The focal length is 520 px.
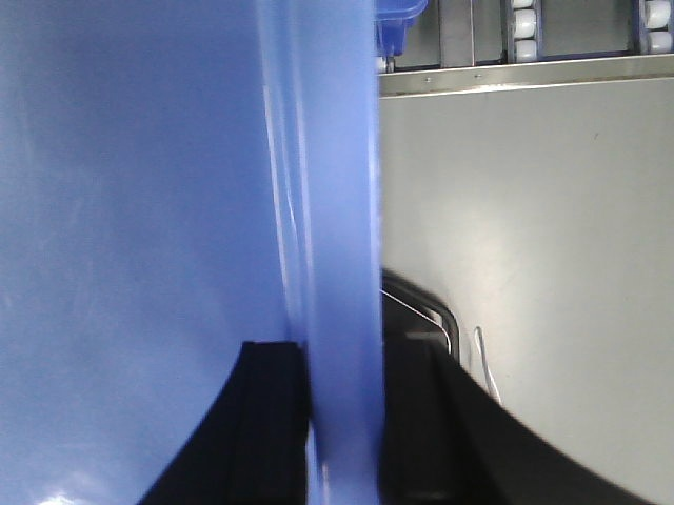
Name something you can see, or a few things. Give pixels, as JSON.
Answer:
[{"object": "roller rack", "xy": [521, 21]}]

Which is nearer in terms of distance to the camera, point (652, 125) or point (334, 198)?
point (334, 198)

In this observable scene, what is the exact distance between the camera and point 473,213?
1.025 m

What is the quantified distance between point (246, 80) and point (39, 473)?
15.4 cm

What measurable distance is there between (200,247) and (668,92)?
0.931 metres

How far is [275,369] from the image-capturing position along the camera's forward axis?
0.326 feet

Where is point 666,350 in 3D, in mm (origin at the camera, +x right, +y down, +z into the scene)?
(644, 226, 1027)

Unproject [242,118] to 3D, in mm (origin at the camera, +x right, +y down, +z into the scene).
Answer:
(-30, -37, 165)

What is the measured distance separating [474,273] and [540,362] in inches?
8.99

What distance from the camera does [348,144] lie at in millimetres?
96

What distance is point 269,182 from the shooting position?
16.8 centimetres

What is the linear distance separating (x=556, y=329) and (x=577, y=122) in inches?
16.00

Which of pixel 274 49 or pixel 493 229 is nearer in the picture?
pixel 274 49

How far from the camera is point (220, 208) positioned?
0.169 m

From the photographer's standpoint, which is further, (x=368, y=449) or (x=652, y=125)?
(x=652, y=125)

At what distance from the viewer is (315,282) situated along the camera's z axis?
0.102m

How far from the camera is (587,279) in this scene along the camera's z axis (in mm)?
1031

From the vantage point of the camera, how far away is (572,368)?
1060 millimetres
